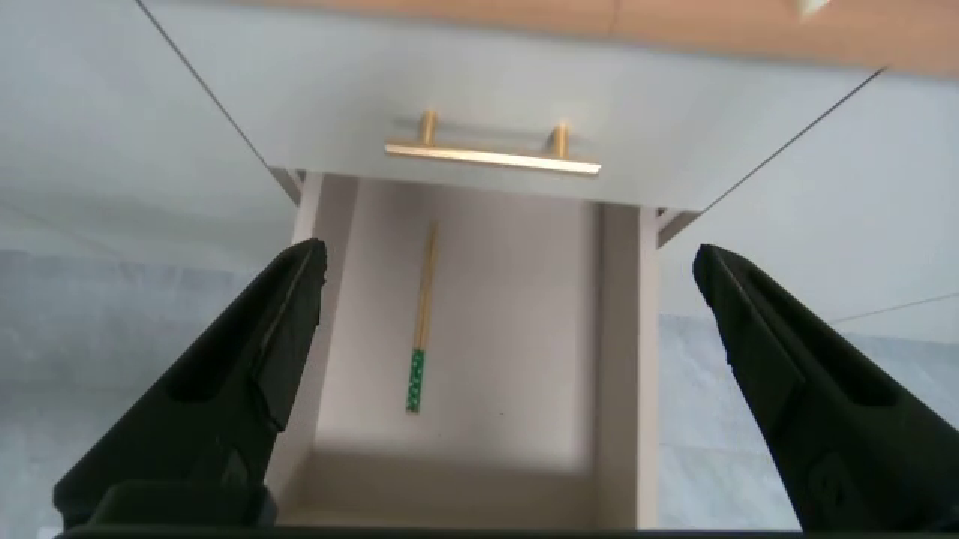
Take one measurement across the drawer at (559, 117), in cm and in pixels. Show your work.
Physical size ~ 41.6 cm
Endpoints: (200, 77), (784, 143)
Size in the image = sqrt((784 - 200)**2 + (143 - 77)**2) = 588 px
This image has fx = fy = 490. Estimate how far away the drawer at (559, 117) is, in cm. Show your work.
Distance from the camera = focal length * physical size / size in the image = 490 * 41.6 / 588 = 34.7 cm
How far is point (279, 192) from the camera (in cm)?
50.7
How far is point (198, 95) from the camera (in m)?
0.345
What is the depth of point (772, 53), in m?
0.256
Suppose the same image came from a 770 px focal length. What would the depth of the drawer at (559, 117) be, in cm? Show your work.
Distance from the camera = focal length * physical size / size in the image = 770 * 41.6 / 588 = 54.5 cm
